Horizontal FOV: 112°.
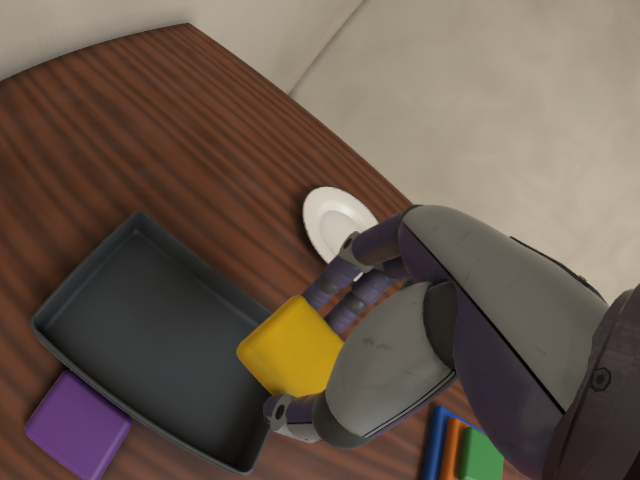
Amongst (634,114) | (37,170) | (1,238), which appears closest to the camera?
(1,238)

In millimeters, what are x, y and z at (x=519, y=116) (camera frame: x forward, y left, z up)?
(1610, -1193, 738)

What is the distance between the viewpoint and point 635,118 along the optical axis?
4.163 feet

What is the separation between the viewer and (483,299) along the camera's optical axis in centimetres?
6.5

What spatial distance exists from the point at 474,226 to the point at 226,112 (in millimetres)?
404

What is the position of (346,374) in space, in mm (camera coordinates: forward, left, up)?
(88, -8, -38)

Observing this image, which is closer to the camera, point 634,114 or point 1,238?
point 1,238

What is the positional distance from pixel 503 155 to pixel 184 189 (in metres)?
2.03

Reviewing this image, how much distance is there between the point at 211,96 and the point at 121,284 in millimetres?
303

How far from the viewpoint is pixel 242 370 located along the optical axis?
249 millimetres

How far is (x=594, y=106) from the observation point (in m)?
1.37

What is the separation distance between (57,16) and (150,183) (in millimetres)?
253

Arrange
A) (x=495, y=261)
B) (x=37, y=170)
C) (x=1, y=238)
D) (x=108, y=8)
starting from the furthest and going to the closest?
1. (x=108, y=8)
2. (x=37, y=170)
3. (x=1, y=238)
4. (x=495, y=261)

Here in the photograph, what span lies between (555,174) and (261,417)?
2254 millimetres

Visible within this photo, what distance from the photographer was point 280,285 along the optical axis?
32.2 centimetres

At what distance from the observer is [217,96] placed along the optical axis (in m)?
0.42

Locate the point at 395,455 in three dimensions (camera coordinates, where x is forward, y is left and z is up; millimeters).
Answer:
(287, -80, -227)

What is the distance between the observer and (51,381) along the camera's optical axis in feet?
0.51

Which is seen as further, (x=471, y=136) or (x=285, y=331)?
(x=471, y=136)

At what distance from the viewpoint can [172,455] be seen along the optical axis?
0.18 m

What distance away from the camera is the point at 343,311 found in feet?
0.64

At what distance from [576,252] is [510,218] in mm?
684

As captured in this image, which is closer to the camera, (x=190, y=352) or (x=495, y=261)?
(x=495, y=261)
